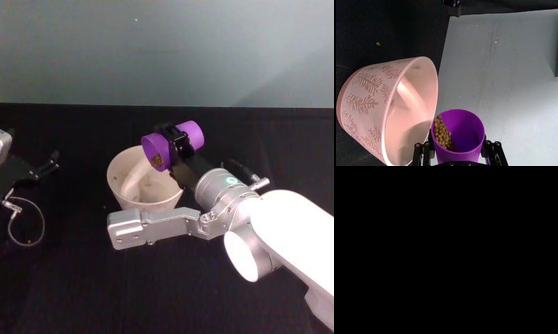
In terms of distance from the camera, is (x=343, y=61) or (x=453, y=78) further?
(x=453, y=78)

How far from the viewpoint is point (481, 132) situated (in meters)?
0.144

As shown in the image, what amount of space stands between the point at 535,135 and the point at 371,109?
2.376 feet

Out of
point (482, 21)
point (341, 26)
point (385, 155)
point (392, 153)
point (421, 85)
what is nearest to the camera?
point (385, 155)

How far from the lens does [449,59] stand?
764 millimetres

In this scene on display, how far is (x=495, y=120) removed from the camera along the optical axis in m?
0.668

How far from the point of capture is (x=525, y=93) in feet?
2.149

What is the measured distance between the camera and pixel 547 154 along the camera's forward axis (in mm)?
601

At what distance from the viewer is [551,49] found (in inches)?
25.89

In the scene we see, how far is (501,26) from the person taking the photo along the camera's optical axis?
2.377ft

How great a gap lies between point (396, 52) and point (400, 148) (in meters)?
0.151

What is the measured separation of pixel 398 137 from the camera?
0.642 feet

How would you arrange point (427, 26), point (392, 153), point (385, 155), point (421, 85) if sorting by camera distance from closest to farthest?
point (385, 155) → point (392, 153) → point (421, 85) → point (427, 26)

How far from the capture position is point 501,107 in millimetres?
670

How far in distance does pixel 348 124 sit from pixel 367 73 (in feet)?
0.180

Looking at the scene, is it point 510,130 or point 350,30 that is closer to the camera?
point 350,30

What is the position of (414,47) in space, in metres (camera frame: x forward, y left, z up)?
(0.288, 0.067, 0.075)

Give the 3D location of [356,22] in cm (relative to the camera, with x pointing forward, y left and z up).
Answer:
(15.6, 10.4, 7.1)

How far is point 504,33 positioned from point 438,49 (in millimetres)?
481

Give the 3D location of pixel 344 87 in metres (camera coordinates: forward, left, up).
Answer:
(0.147, 0.111, -0.005)

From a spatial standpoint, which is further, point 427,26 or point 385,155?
point 427,26

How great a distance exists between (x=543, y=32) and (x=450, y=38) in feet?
1.552

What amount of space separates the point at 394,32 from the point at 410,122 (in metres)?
0.149
